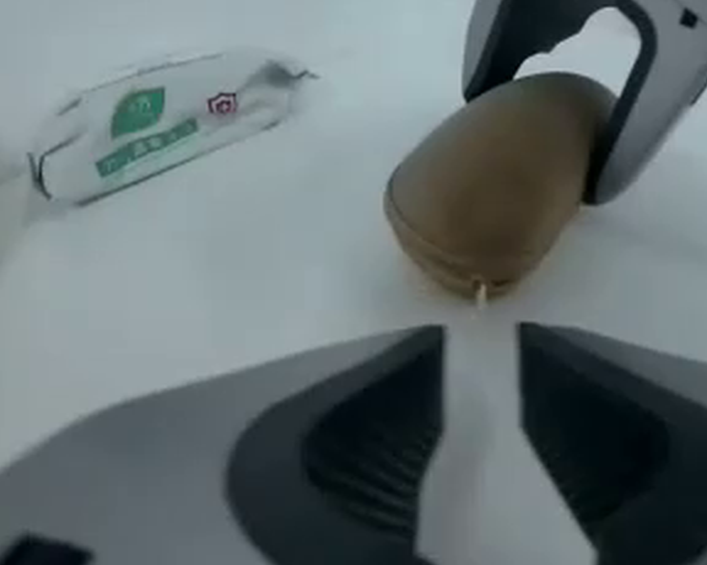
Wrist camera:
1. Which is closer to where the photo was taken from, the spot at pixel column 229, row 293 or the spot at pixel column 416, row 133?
spot at pixel column 229, row 293
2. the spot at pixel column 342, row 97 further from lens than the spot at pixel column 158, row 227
Yes.
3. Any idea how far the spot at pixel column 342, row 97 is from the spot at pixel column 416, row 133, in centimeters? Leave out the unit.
8.6
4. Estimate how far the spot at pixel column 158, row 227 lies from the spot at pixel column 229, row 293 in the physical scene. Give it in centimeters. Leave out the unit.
7.0
